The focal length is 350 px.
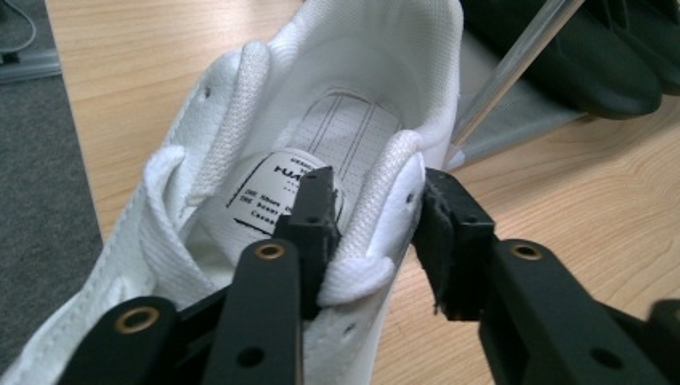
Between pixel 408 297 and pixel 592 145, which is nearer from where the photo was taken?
pixel 408 297

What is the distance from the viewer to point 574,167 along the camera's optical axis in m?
0.24

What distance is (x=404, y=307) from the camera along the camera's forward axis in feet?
0.55

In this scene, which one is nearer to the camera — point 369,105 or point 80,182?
point 369,105

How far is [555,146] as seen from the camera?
250 mm

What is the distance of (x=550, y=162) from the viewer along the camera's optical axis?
0.790 ft

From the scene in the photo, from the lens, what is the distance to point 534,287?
2.43 inches

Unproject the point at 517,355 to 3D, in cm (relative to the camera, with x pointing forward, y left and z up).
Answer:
(6.6, -3.4, -3.1)

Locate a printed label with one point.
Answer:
[267,188]

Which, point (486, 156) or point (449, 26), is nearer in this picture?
point (449, 26)

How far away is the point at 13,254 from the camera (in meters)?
0.72

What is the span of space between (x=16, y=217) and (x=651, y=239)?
1.05 meters

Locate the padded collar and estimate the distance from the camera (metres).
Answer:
(377, 233), 0.089 metres

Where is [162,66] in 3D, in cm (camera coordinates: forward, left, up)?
(20.3, 10.4, 7.4)

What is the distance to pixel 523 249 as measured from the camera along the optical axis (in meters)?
0.07

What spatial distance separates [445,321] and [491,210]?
77 millimetres

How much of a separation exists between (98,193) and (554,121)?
28.8cm

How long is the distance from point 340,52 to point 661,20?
335mm

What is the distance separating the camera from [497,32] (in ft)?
0.86
